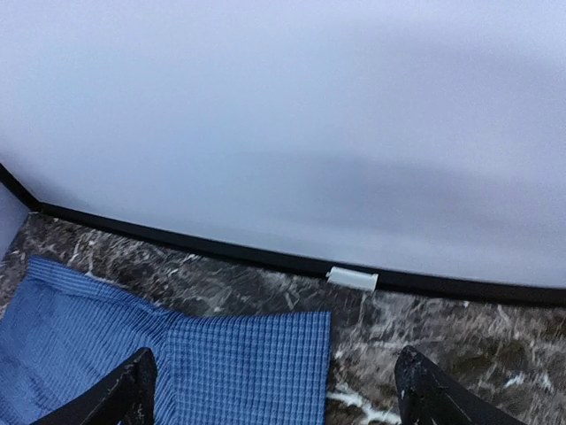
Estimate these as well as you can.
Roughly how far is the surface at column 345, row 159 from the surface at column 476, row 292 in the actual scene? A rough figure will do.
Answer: Roughly 258 mm in a straight line.
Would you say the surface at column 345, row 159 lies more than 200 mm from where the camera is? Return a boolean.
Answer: True
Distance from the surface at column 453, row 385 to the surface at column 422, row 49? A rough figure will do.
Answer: I'd say 170 mm.
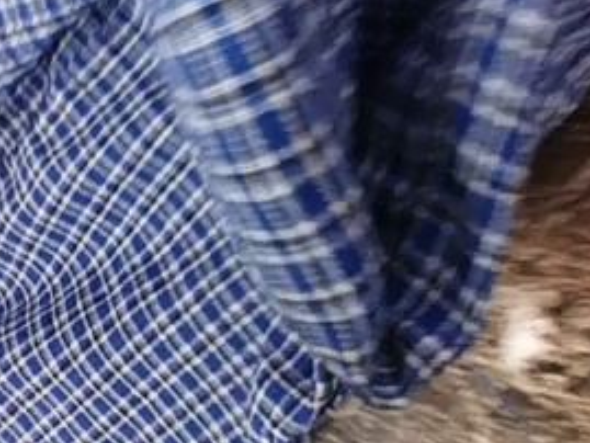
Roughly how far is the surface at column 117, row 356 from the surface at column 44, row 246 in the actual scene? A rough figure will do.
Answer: Roughly 32 mm in a straight line.
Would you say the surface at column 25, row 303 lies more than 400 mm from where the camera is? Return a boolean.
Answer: False
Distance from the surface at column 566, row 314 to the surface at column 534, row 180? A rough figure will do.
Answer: I'd say 27 mm.
